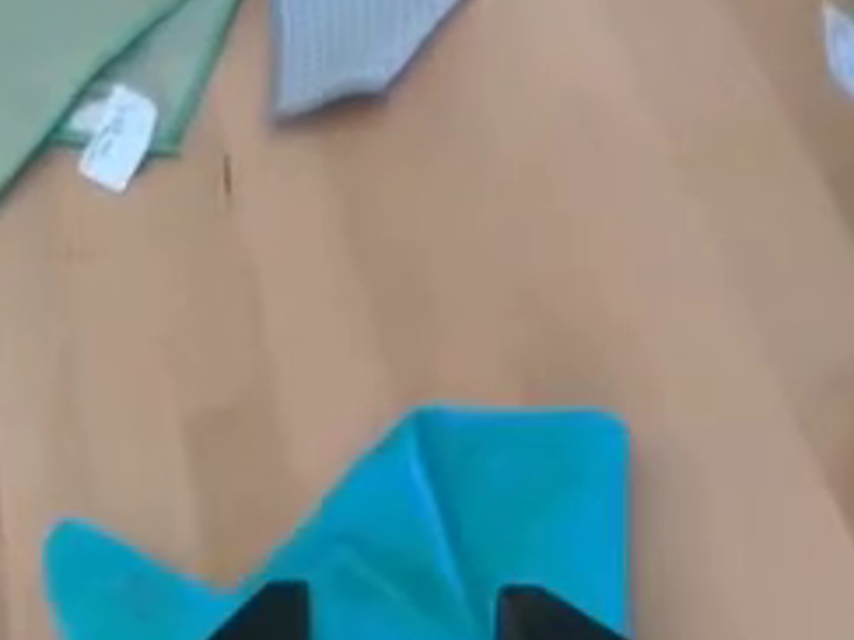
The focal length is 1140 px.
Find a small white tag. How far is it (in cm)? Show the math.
Position in the image: (117, 148)
Endpoints: (102, 183), (137, 95)
Apparent span = √((137 − 102)² + (183 − 95)²) = 95 px
Actual span ≈ 5.1 cm
Depth = focal length × actual span ÷ apparent span = 1140 × 5.1 ÷ 95 = 61.2 cm
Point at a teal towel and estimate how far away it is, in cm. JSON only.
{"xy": [474, 505], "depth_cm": 44.0}
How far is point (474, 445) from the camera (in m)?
0.449
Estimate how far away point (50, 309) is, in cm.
56.1
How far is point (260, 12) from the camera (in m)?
0.594
